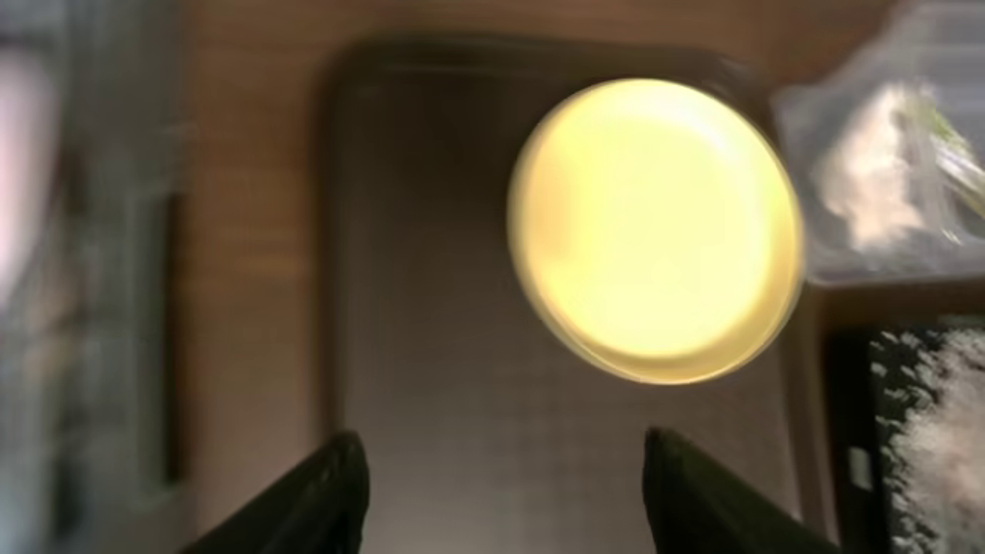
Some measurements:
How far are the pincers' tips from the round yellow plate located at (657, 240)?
About 0.246 m from the round yellow plate located at (657, 240).
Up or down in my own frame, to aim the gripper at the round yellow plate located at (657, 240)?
In the tool frame, the vertical direction toward the round yellow plate located at (657, 240) is down.
